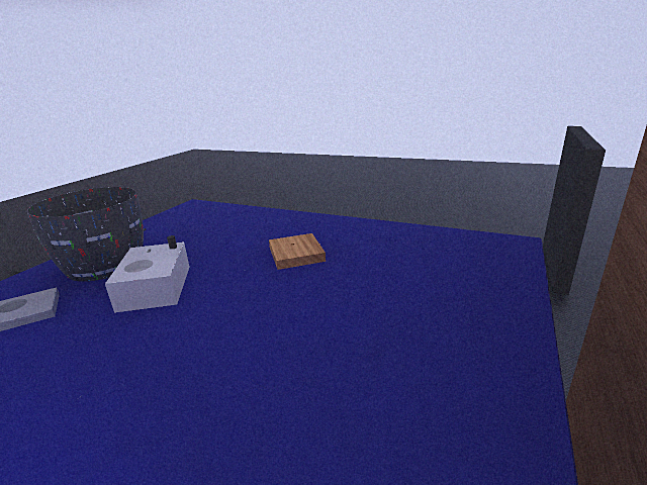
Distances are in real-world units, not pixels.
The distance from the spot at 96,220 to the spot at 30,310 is 6.0 inches.
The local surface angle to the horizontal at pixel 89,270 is 73°.
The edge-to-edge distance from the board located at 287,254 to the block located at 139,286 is 5.7 inches.
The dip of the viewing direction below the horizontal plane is 24°.
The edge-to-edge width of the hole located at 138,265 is 1.6 inches.
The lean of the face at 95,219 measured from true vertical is 1°.
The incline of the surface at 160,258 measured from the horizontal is 0°.
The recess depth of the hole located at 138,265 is 0.5 inches.
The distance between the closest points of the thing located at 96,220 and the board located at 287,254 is 8.8 inches.
